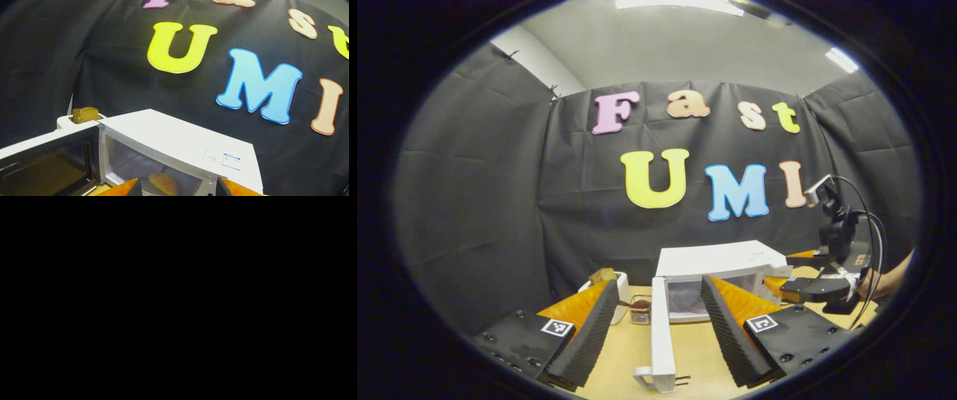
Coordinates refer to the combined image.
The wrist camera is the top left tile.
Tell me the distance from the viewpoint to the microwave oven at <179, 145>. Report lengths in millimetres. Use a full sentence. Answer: Measured from the camera, the microwave oven at <179, 145> is 305 millimeters away.
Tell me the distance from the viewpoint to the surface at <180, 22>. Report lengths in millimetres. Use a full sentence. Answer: Measured from the camera, the surface at <180, 22> is 663 millimeters away.
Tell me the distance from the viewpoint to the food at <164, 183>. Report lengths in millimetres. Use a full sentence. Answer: Measured from the camera, the food at <164, 183> is 341 millimeters away.
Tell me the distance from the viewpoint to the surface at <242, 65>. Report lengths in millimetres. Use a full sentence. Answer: Measured from the camera, the surface at <242, 65> is 577 millimeters away.
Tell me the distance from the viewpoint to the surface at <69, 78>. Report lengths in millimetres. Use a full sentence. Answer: Measured from the camera, the surface at <69, 78> is 688 millimeters away.
